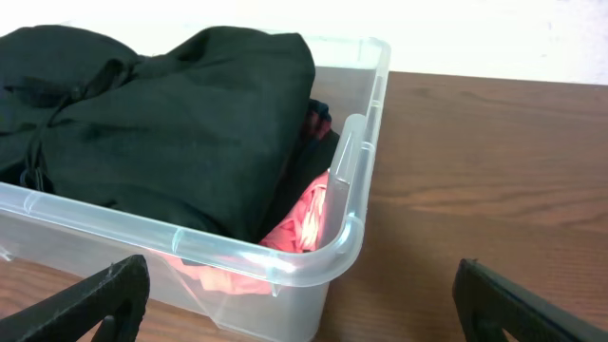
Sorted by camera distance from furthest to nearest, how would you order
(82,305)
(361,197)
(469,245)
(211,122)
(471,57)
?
(471,57) > (469,245) > (211,122) > (361,197) > (82,305)

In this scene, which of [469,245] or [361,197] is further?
[469,245]

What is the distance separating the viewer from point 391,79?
0.550 meters

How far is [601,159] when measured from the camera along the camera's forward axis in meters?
0.375

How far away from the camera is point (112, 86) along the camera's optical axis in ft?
0.788

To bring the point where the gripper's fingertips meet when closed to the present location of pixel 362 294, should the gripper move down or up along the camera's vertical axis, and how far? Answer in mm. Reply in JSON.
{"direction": "down", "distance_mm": 67}

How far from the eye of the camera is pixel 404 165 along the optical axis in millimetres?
371

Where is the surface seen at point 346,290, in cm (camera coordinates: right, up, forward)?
(3.7, -9.9, 25.2)

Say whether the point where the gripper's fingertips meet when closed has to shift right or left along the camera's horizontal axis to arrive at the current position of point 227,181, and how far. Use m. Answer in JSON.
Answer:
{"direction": "left", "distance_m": 0.038}

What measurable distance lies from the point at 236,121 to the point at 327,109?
119 millimetres

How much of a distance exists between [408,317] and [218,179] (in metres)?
0.181

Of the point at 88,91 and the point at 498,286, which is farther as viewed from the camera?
the point at 88,91

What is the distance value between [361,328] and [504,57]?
522 mm

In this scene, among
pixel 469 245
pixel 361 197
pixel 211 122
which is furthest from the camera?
pixel 469 245

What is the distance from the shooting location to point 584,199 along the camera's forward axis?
0.324 meters

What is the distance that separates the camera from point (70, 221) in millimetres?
142

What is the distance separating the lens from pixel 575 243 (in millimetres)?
283

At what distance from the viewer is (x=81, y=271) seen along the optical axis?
25.4 centimetres

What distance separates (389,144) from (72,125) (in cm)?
33.5

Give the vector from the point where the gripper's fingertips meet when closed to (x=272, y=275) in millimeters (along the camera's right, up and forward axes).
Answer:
(-11, -7, 26)

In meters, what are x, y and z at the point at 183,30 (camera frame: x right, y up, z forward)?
(-0.233, 0.275, 0.607)

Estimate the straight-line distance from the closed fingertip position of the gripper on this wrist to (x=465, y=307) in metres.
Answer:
0.049

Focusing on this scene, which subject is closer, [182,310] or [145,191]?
[145,191]

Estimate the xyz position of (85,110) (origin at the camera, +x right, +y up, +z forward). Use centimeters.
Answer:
(-14.3, 3.9, 20.3)

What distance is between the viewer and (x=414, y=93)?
51.0cm

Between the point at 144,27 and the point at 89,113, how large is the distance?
0.521 metres

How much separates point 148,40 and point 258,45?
499 mm
